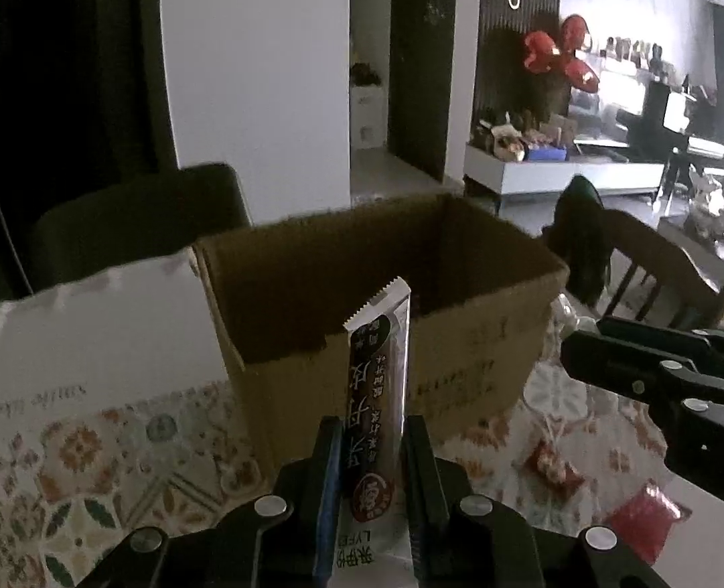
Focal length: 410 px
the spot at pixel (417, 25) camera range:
2.65 m
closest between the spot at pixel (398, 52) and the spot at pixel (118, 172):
the spot at pixel (118, 172)
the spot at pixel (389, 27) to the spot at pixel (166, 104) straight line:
2.66 m
